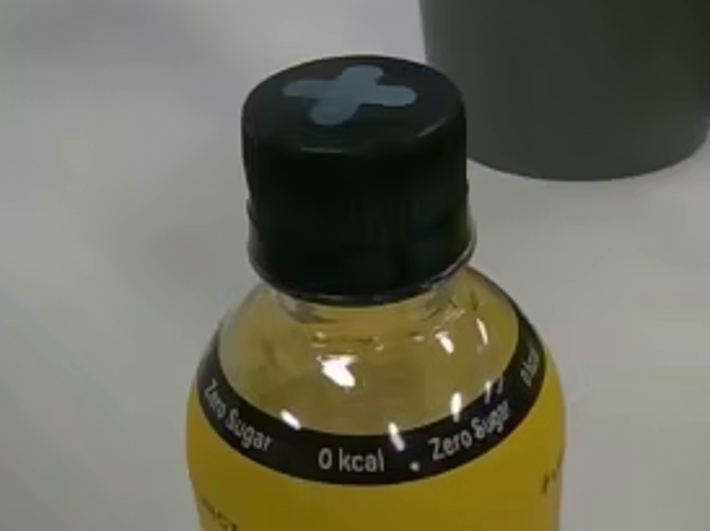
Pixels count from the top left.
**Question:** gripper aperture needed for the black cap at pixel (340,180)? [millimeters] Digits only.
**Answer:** 28

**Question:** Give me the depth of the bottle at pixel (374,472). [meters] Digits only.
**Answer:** 0.144

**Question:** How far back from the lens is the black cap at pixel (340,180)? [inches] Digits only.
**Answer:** 5.0

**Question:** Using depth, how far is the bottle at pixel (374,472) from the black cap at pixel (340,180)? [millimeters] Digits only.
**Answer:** 41

